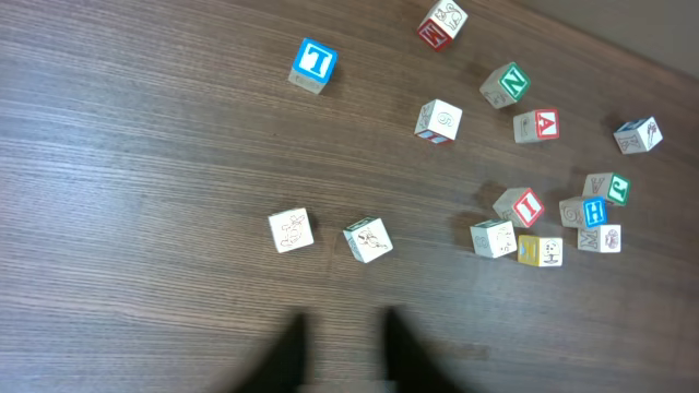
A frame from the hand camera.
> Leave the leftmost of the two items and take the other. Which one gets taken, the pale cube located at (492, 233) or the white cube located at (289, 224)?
the pale cube
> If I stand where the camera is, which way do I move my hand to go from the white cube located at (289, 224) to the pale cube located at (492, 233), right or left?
right
